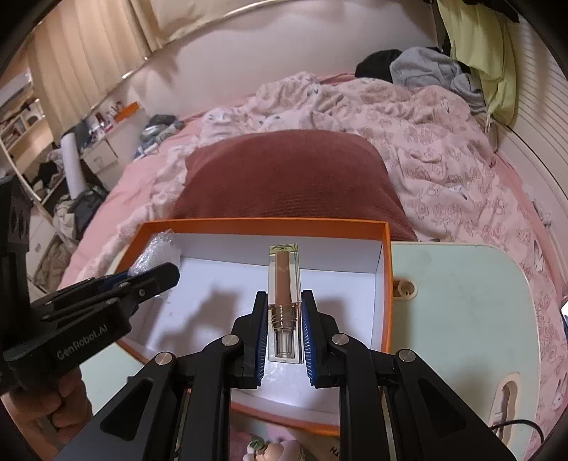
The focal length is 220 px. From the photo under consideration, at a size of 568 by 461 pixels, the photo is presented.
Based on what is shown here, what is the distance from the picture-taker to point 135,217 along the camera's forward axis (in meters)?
0.424

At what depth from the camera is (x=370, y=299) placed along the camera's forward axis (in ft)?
0.549

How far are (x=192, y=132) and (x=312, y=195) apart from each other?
1109 millimetres

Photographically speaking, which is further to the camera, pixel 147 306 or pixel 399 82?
pixel 399 82

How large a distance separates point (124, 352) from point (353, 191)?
0.320m

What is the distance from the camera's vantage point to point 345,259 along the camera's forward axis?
0.171 meters

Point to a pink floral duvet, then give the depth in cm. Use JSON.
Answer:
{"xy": [426, 142], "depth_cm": 36.5}

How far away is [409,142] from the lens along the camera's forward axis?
1.262 feet

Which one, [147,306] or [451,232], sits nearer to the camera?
[147,306]

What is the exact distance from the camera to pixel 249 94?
103.9 cm

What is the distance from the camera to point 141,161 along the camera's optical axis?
1029 millimetres

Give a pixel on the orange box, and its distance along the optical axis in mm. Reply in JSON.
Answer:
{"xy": [263, 223], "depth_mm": 165}

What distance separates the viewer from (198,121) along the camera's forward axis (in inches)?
42.48

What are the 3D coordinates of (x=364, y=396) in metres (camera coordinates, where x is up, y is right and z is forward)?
(-0.044, 0.023, 0.047)

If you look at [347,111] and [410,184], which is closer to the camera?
[410,184]

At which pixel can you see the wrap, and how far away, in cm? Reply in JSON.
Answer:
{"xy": [156, 248], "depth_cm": 14.7}

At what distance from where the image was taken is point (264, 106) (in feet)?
2.278

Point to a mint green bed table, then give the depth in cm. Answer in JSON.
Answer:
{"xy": [462, 301], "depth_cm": 14.0}

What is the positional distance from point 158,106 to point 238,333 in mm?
1631

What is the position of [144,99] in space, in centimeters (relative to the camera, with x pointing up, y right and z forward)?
(98.5, -96.2, 104.3)

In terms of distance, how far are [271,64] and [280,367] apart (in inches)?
49.93

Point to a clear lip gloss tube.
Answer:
[284,284]
